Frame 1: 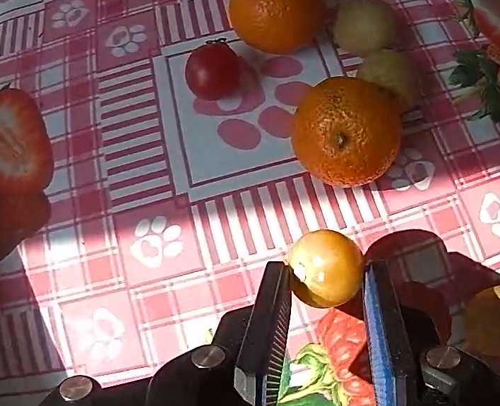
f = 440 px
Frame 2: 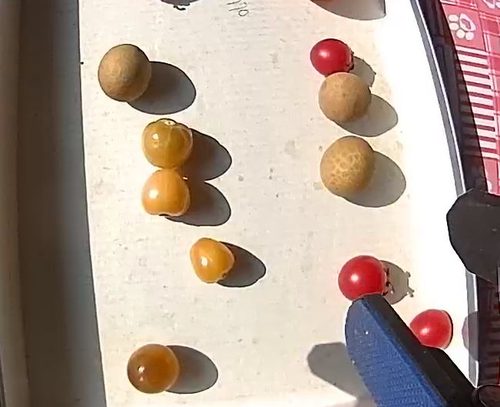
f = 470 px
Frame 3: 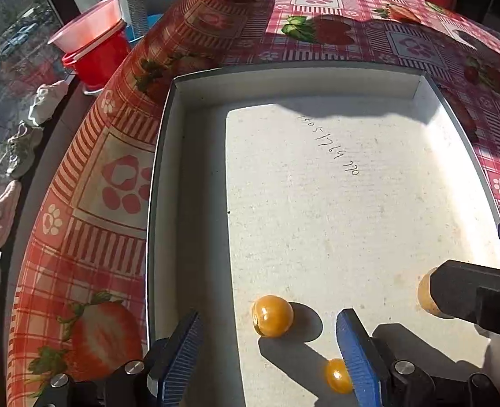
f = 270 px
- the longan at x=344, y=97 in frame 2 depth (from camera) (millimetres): 210
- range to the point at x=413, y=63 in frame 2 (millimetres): 224
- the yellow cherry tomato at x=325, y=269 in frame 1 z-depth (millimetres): 112
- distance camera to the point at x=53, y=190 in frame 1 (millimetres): 164
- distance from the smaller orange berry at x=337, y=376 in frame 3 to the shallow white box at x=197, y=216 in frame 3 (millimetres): 125
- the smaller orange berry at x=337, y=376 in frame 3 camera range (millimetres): 110
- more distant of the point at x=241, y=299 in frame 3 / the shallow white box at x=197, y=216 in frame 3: shallow white box at x=197, y=216 in frame 3
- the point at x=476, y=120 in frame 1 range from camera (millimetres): 161
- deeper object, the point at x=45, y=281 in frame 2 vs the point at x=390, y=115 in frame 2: point at x=390, y=115 in frame 2
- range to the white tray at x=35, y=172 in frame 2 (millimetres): 209
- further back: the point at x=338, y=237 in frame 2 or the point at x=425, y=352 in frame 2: point at x=338, y=237 in frame 2
